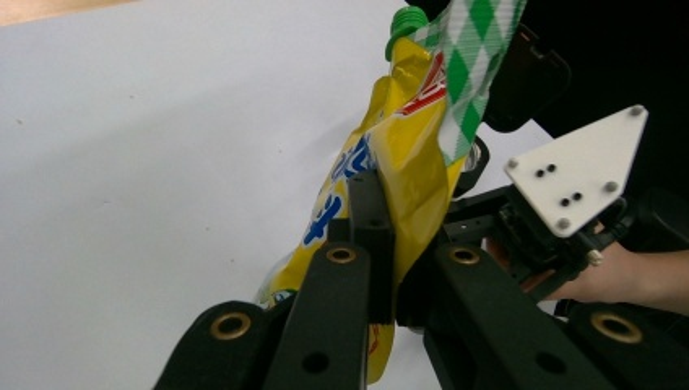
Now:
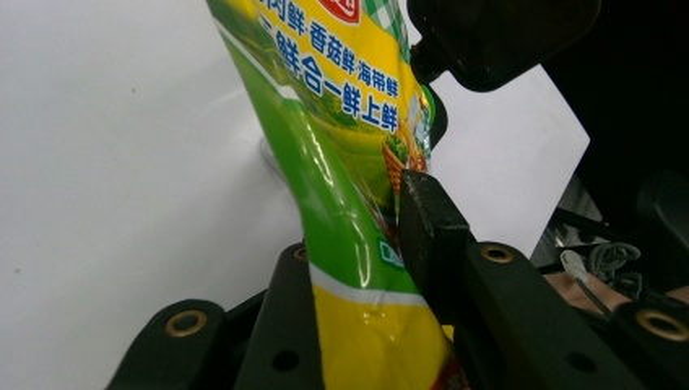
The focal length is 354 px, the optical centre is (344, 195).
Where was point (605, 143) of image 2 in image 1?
hidden
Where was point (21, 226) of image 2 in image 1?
[231, 233]
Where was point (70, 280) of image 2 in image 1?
[260, 267]
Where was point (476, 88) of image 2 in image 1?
[504, 130]
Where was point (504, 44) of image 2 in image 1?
[518, 100]
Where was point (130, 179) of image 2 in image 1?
[285, 205]
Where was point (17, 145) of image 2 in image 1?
[224, 185]
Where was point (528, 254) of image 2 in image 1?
hidden
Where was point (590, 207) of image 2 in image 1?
hidden
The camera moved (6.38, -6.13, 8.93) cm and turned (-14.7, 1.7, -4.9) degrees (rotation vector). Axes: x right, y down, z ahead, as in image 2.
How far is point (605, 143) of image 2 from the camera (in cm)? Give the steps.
In image 1: hidden, so can't triangulate
Depth by eye ≈ 94.0 cm
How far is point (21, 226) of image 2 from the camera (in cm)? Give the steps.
In image 1: (231, 233)
Lens distortion: small
Corrected for the turn = (231, 233) rotated by (14.7, -1.7, 4.9) degrees = (219, 131)
Disparity in x = 219 − 21 = 198 px
Pixels from centre = 219 − 344 = -125 px
Depth = (focal length × move right − pixels from centre × move ahead) ÷ disparity = (354 × 6.38 − (-125) × 8.93) ÷ 198 = (2258.52 − (-1116.25)) ÷ 198 = 3374.77 ÷ 198 = 17.0 cm
